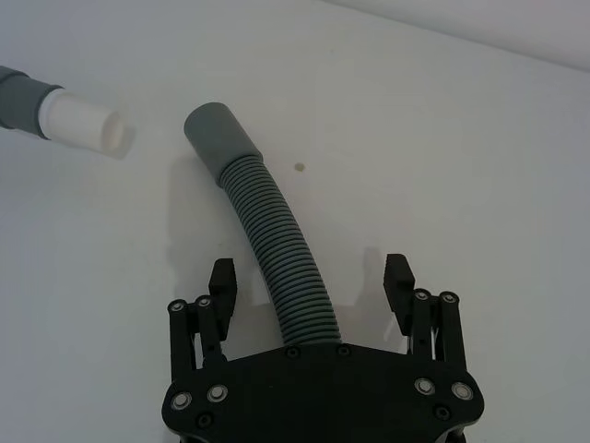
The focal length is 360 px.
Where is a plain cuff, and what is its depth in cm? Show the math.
Pixel: (215, 131)
Edge pixels: (198, 153), (240, 124)
Size in pixels = √((240 - 198)² + (153 - 124)²) = 51 px
Real size ≈ 2.6 cm
Depth = focal length × real size / size in pixels = 360 × 2.6 / 51 = 18.4 cm
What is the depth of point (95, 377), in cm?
14.4
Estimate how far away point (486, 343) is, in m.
0.168
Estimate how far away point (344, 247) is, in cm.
18.0
